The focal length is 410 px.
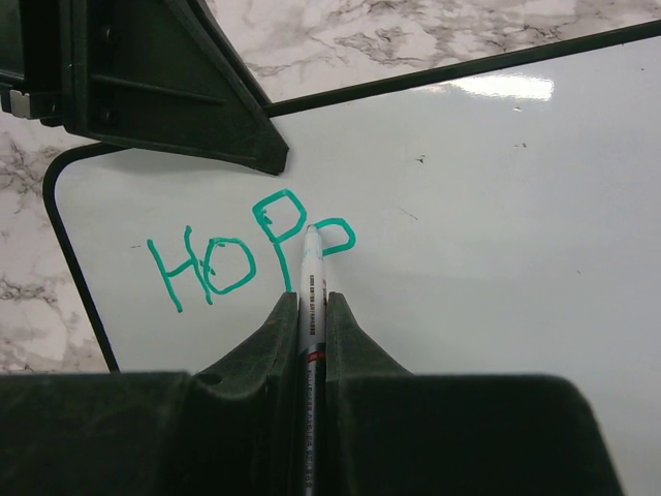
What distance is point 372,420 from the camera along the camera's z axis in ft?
0.119

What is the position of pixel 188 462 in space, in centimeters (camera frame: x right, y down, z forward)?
(-1.4, 2.1, 3.9)

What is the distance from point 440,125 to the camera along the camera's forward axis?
6.67 inches

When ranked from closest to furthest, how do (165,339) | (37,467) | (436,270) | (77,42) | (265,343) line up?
(37,467) → (265,343) → (77,42) → (436,270) → (165,339)

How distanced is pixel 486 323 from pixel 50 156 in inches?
19.10

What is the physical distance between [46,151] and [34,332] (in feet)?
0.659

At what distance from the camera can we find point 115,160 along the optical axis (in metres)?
0.189

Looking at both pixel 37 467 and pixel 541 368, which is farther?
pixel 541 368

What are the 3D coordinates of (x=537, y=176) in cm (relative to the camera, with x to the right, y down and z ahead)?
(8.6, -3.1, 17.0)

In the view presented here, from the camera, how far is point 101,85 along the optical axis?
155 millimetres

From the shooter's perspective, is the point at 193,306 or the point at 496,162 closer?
the point at 496,162

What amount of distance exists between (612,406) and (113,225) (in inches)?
10.33

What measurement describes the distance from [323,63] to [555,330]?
32.4 cm

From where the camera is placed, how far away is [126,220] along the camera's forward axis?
0.642 ft

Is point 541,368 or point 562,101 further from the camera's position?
point 541,368

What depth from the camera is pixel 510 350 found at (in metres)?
0.193

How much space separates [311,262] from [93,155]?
122 millimetres

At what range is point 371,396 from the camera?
0.124ft

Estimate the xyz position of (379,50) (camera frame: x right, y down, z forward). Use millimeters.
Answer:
(44, -191, 386)

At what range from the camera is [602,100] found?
16.1 cm

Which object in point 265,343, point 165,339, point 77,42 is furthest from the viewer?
point 165,339

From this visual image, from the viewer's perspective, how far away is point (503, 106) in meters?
0.165

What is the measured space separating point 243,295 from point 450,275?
0.099 m
